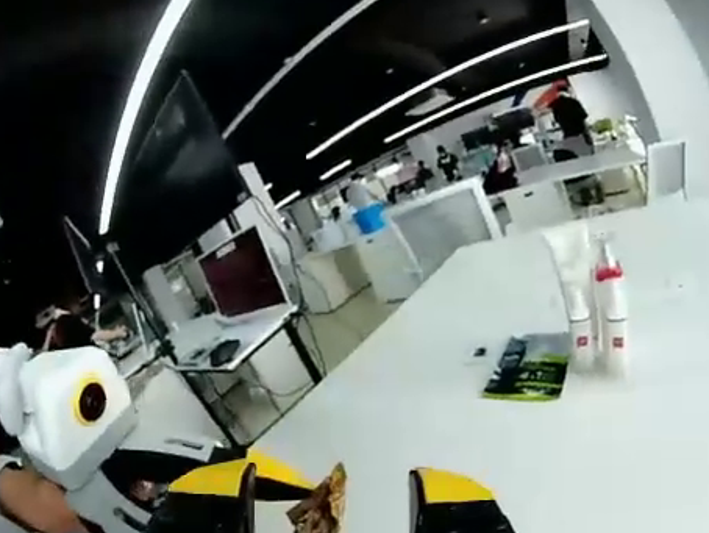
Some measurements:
Using depth, how far is point (69, 211) from point (241, 293)?
(A) 198.2 cm
(B) 345.2 cm
(C) 601.0 cm

B

Estimate how far from the lens point (342, 322) is.
(A) 86.7 cm
(B) 337.5 cm
(C) 665.6 cm
(D) 171.1 cm

B

Which of point (241, 293) and point (103, 374) is at the greater distance from the camera?
(A) point (103, 374)
(B) point (241, 293)

B

Between point (558, 421) and point (200, 235), how much farther out is the latter?
(A) 36.7 cm
(B) 53.3 cm
(C) 25.2 cm

B

How much distance separates the camera from point (69, 211)?
(A) 267.7 cm
(B) 146.3 cm

A

